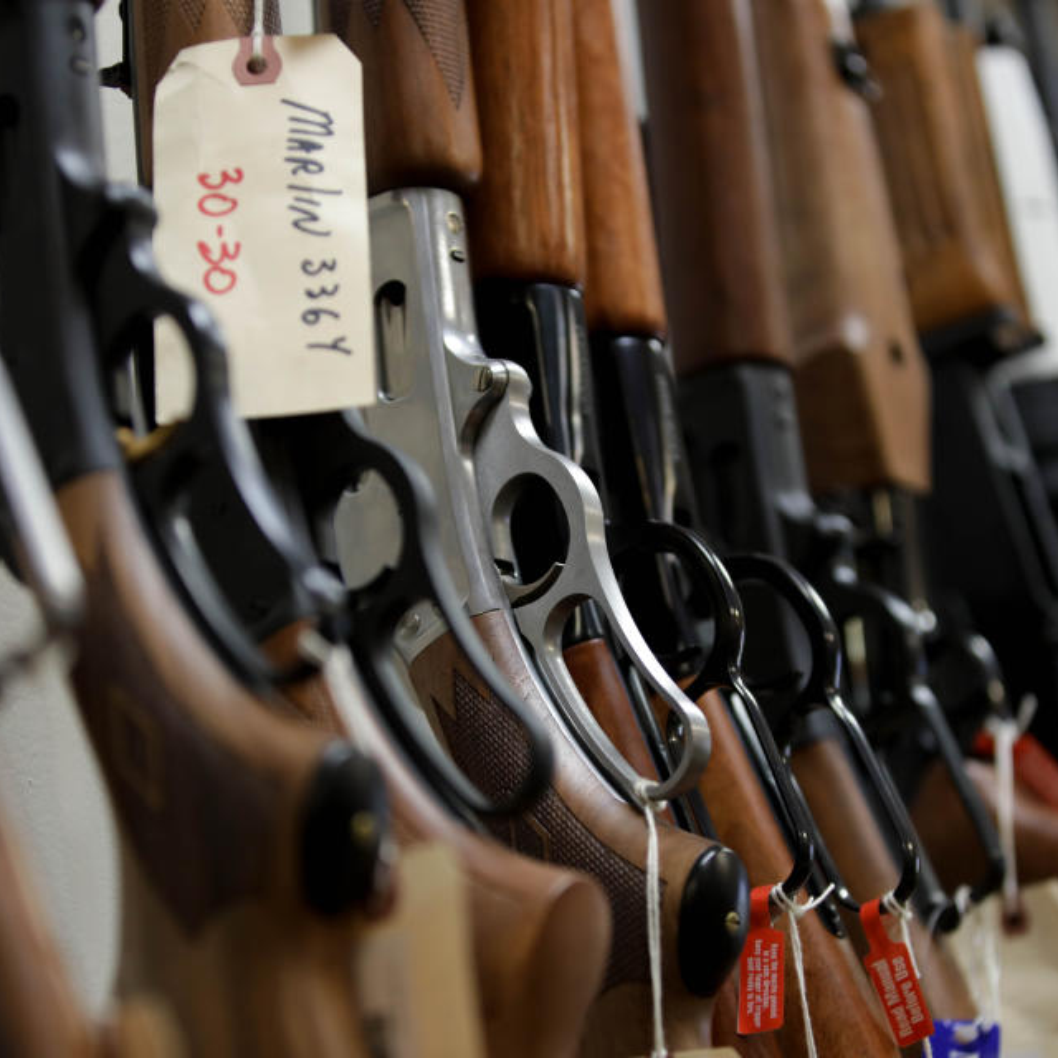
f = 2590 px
When you look at this photo, can you tell me which of the two, the red warning tag near (761, 971) or the string tie on tag near (1005, 807), is positioned farther away from the camera that took it?
Answer: the string tie on tag
the paper price tag near (268, 223) how wide
Answer: ~0.070 meters
What's the z-distance of the paper price tag near (268, 223) from the camera?
Answer: ~0.868 meters
Tell which of the paper price tag near (268, 223) and the red warning tag near (761, 971) is physically bigger.
Answer: the paper price tag
